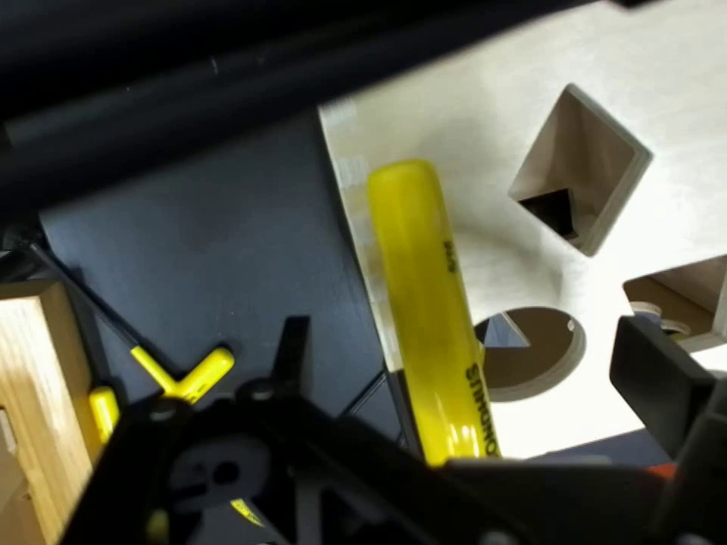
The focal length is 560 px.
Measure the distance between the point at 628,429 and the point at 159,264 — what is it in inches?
9.40

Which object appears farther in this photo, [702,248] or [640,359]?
[702,248]

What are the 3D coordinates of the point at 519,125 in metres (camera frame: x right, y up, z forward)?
(0.044, 0.042, 0.158)

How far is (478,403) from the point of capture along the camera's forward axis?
135mm

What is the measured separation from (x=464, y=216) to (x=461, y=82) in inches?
1.48

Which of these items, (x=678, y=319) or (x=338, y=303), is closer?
(x=678, y=319)

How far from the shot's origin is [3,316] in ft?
0.91

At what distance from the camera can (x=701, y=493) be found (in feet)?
0.26

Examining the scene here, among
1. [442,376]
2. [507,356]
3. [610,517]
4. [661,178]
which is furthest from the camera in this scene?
[507,356]

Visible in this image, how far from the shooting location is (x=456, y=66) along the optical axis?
15.1 cm

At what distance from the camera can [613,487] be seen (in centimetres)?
9.1

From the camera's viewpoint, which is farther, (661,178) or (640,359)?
(661,178)

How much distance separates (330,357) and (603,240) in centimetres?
19.5

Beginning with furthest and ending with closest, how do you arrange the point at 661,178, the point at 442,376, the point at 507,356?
the point at 507,356 > the point at 661,178 > the point at 442,376

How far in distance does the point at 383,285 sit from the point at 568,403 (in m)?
0.08

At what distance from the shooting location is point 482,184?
0.533ft

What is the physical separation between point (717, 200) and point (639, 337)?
5.9cm

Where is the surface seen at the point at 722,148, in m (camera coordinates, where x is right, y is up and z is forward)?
(0.106, 0.037, 0.166)

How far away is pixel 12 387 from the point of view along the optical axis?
29.1 centimetres

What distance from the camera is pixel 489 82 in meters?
0.15

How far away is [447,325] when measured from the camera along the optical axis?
5.24 inches

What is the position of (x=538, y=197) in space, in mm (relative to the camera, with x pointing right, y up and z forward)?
(94, 41, 301)

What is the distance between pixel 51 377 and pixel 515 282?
0.25 metres
